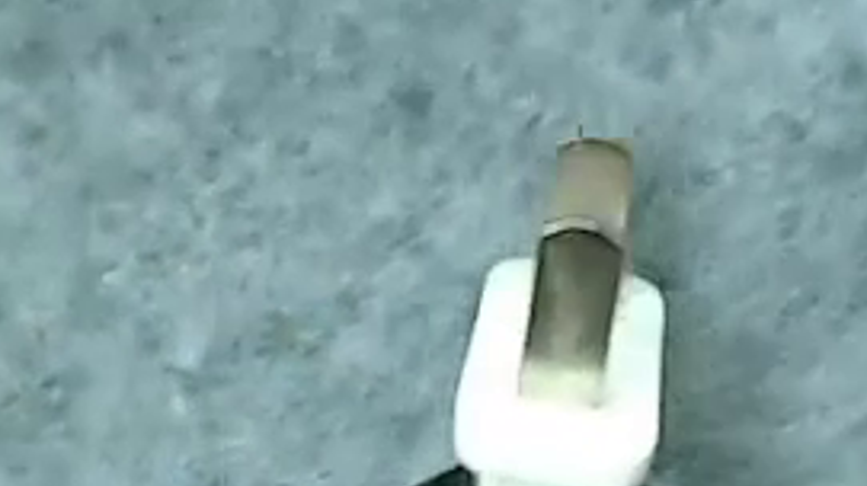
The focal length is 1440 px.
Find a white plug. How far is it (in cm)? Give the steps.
Location: (558, 404)
Endpoints: (454, 424), (656, 436)
Size in pixels = sqrt((656 - 454)^2 + (436 - 424)^2) = 202 px
Actual size ≈ 1.5 cm
Distance = focal length * actual size / size in pixels = 1440 * 1.5 / 202 = 10.7 cm
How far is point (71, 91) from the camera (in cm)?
11.3
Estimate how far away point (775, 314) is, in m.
0.121
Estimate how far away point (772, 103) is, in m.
0.113
